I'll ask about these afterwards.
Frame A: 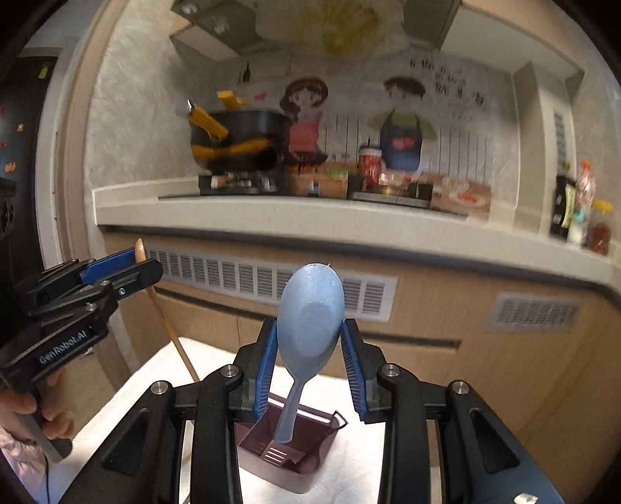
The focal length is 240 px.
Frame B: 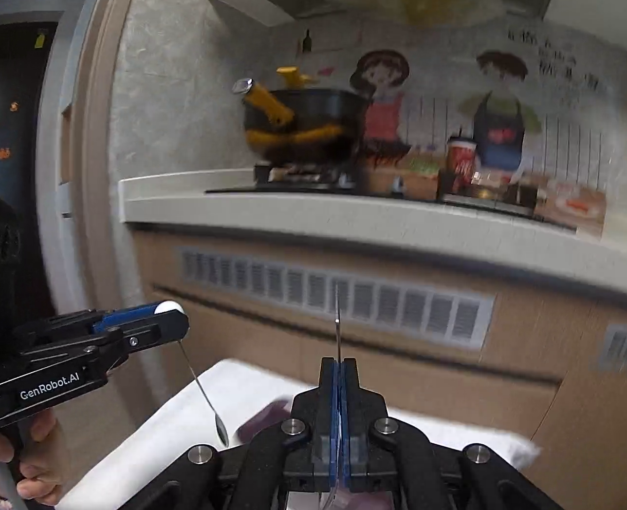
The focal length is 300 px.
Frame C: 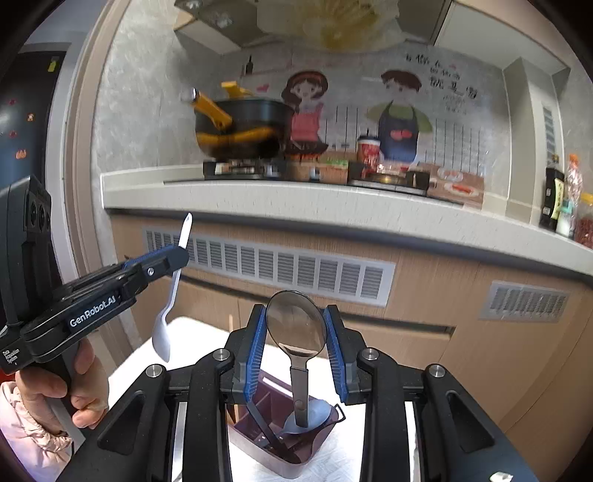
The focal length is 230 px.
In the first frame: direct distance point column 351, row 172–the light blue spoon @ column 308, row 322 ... 83.4 centimeters
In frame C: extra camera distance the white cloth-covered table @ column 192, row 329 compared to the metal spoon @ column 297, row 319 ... 36.3 centimeters
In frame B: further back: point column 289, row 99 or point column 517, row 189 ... point column 289, row 99
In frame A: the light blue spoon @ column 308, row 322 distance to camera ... 11.4 centimeters
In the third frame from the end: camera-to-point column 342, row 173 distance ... 85.3 centimeters
